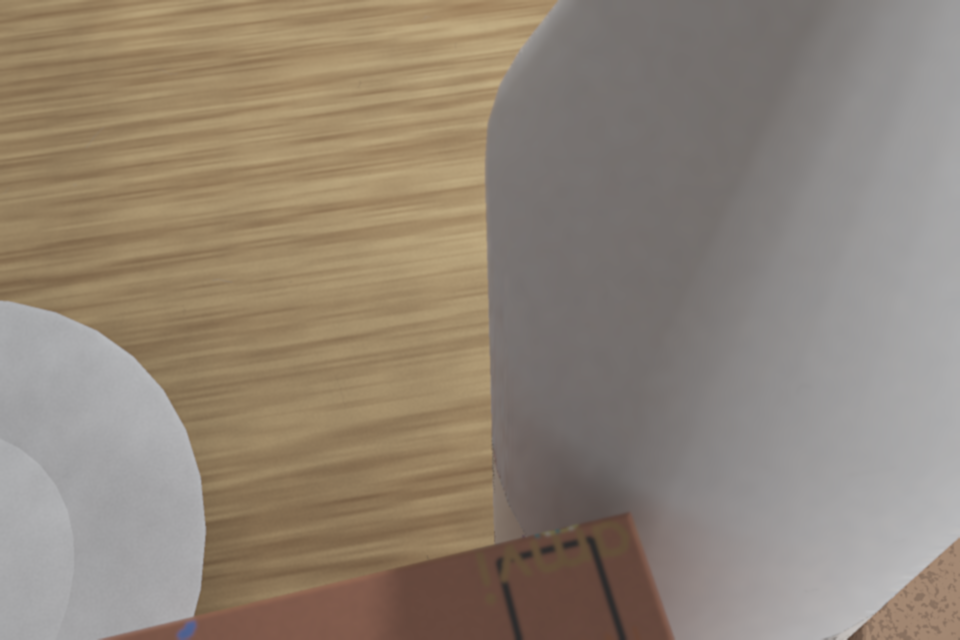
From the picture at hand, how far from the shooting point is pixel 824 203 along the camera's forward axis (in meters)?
0.09

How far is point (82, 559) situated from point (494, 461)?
0.21 m

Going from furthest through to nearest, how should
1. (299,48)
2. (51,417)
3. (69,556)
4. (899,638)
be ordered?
(299,48) > (51,417) > (69,556) > (899,638)

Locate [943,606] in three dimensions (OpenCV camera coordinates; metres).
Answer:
(0.131, 0.081, 0.269)

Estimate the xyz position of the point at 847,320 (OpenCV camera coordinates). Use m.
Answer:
(0.036, 0.000, 0.093)

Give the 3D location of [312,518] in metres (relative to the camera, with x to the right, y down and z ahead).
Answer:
(-0.061, 0.072, 0.343)

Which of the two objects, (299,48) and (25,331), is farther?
(299,48)

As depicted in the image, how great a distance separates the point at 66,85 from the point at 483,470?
0.29 metres

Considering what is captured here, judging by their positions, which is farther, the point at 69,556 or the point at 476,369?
the point at 476,369

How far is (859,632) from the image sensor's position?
26.9cm

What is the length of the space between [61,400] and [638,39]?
1.053 ft

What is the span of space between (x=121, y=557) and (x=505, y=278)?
255mm

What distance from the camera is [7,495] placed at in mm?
346

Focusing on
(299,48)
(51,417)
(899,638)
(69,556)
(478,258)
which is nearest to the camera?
(899,638)

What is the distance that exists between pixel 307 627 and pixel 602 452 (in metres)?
0.04

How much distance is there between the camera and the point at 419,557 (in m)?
0.33

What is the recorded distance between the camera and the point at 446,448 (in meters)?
0.36

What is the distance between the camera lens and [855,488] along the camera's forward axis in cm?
10.6

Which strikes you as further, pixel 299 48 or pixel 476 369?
pixel 299 48

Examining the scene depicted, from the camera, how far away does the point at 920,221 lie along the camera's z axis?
0.284 ft

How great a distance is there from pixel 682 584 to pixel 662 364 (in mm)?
54

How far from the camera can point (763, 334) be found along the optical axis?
9.6 cm

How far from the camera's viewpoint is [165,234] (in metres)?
0.42
